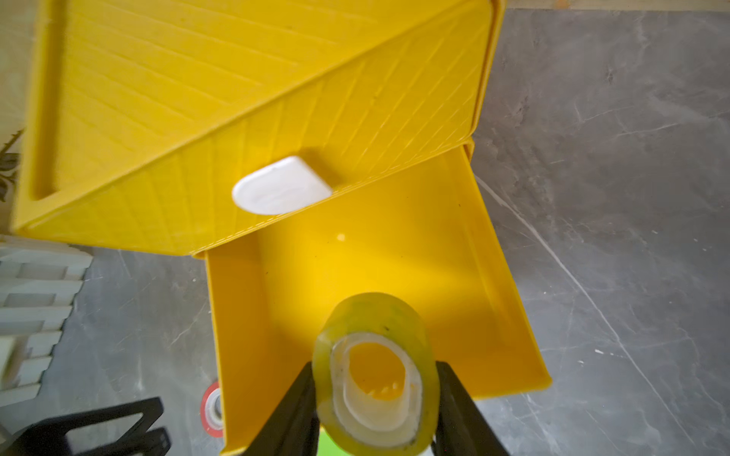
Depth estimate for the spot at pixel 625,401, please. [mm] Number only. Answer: 216
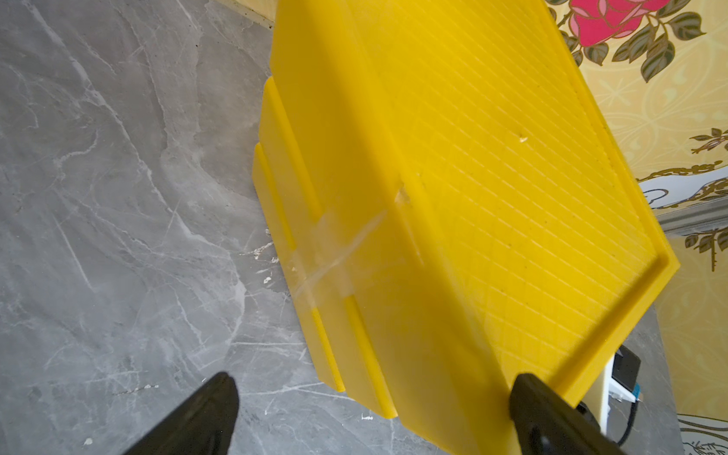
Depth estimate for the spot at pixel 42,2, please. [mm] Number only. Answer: 273
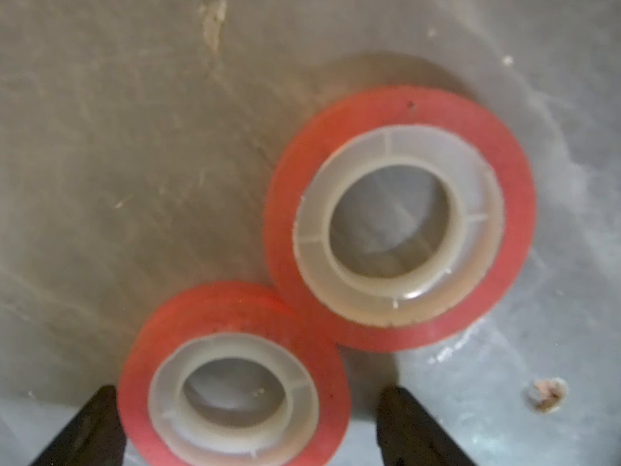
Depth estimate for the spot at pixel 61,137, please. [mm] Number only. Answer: 71
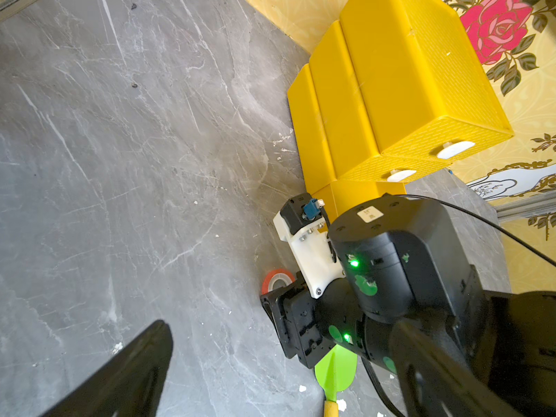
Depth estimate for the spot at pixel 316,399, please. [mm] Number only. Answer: 313
